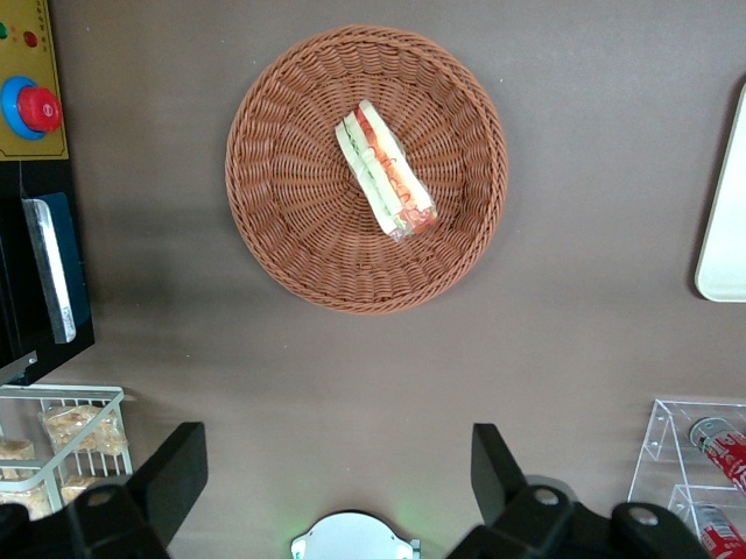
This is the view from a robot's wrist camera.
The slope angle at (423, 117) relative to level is 4 degrees.
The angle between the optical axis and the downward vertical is 18 degrees.
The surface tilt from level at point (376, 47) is 55 degrees.
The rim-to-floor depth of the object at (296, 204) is 1.8 in.
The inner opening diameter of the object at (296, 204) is 10.8 in.
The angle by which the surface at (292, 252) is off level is 54 degrees.
